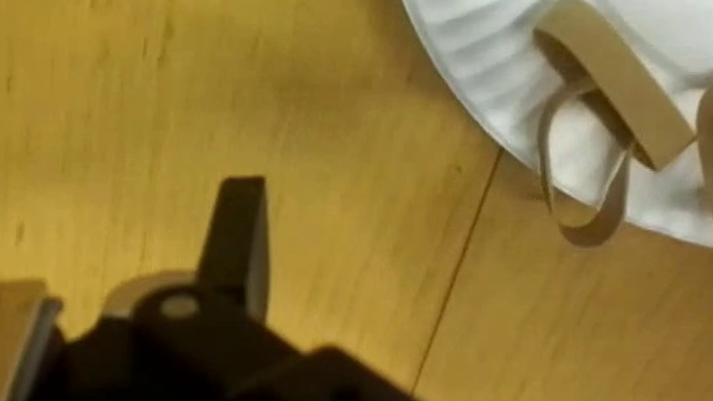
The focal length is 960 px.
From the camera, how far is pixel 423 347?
349 millimetres

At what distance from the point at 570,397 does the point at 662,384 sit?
0.106 ft

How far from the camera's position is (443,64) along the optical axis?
25.6 cm

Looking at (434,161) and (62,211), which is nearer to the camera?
(434,161)

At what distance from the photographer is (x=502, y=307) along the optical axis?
32.9 centimetres

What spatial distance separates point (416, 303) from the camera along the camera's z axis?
33.7cm

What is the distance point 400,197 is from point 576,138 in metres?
0.063

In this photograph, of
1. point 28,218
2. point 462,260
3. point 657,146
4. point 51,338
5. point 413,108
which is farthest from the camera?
point 28,218

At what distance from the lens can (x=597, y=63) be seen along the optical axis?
0.240 m

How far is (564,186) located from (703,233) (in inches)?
1.68

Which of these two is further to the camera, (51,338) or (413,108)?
(413,108)

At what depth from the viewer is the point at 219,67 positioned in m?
0.290

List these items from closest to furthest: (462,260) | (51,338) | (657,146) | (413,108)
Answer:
1. (51,338)
2. (657,146)
3. (413,108)
4. (462,260)

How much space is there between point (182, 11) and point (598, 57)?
12.1 cm

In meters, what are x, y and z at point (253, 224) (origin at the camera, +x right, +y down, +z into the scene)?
(-0.015, 0.003, 0.139)

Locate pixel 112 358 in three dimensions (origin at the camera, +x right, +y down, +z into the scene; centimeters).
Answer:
(-2.9, 1.8, 11.5)

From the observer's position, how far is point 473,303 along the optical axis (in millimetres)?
331

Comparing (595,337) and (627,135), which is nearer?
(627,135)

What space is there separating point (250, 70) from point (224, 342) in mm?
188

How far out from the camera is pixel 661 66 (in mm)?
258

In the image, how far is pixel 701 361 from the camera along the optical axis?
0.326 metres

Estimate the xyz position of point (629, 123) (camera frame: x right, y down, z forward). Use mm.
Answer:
(70, -20, 245)

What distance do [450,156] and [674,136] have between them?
0.071 meters
